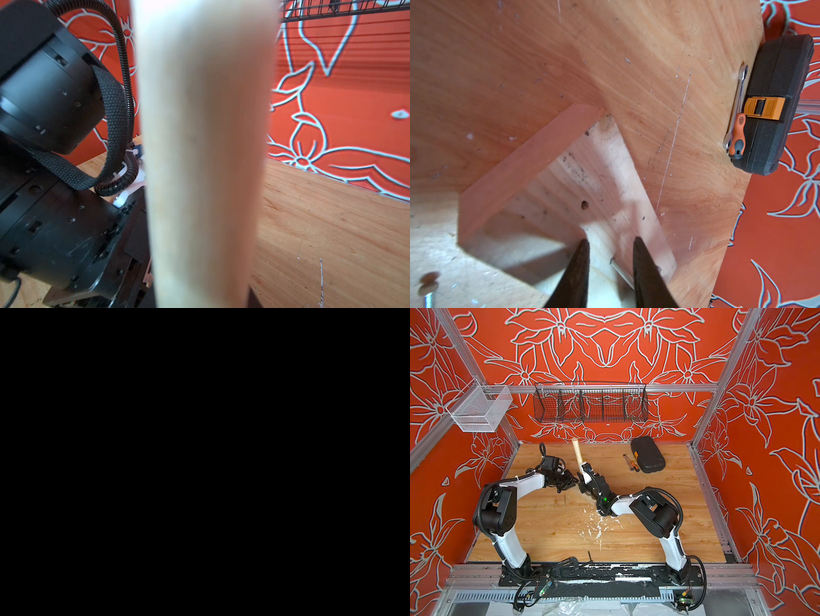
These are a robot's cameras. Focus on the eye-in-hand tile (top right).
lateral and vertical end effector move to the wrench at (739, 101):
23.9 cm to the right and 1.7 cm up
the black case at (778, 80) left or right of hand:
right
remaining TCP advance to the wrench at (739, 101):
25.7 cm
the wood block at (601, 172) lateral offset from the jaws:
0.5 cm to the left
